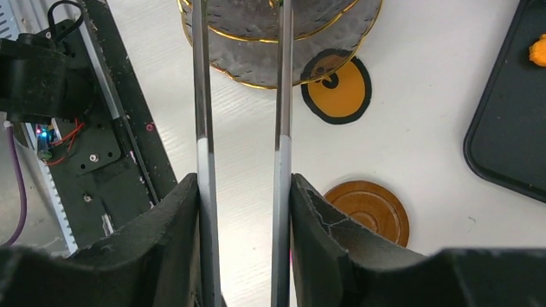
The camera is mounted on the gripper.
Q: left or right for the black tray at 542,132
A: right
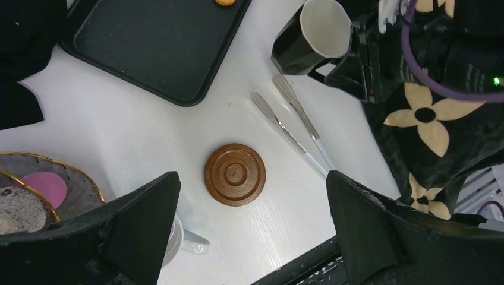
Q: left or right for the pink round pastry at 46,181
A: left
